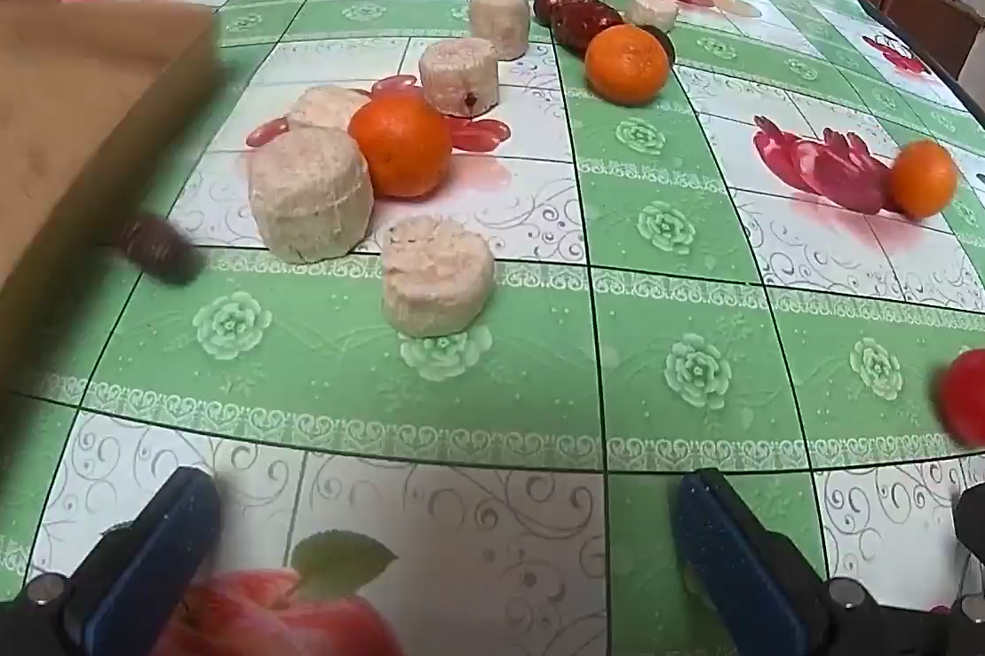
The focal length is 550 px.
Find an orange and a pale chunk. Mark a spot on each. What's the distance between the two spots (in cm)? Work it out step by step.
Orange: pixel (629, 66), depth ≈ 18.2 cm
Pale chunk: pixel (308, 182), depth ≈ 13.1 cm
Gap across the image ≈ 12.0 cm
Depth gap = 18.2 − 13.1 = 5.1 cm
Distance = √(gap across the image² + depth gap²) = √(12.0² + 5.1²) = 13.0 cm
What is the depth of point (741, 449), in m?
0.12
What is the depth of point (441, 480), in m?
0.11
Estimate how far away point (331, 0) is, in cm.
26.9
